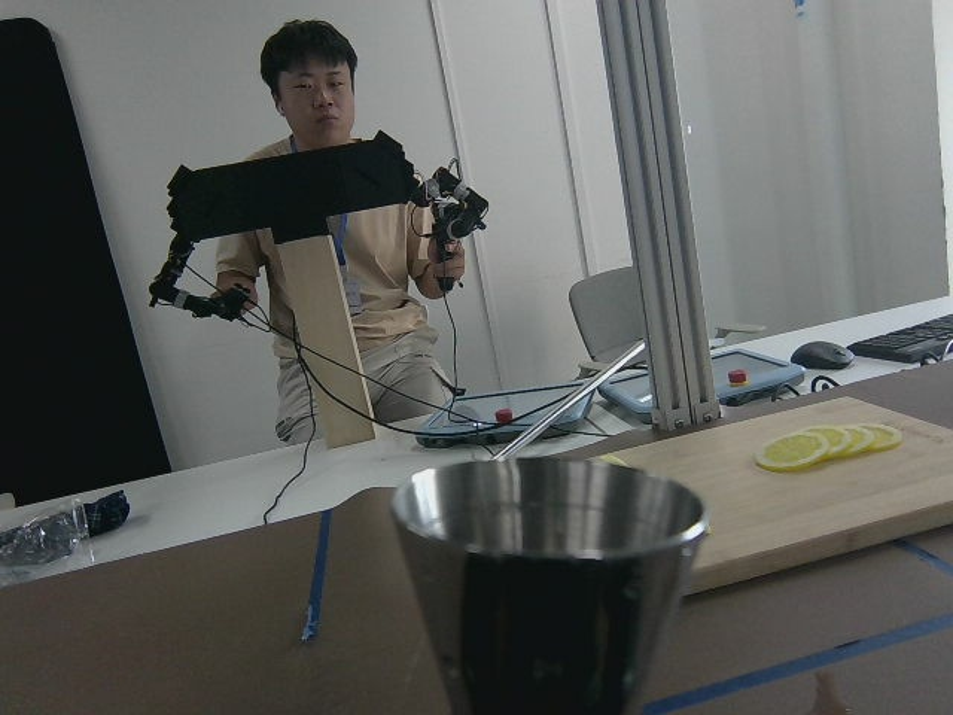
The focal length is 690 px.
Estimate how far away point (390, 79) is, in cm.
250.2
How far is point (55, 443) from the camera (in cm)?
235.7
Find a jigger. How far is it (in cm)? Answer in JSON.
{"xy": [511, 621], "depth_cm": 21.5}
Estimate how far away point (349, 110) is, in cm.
156.9
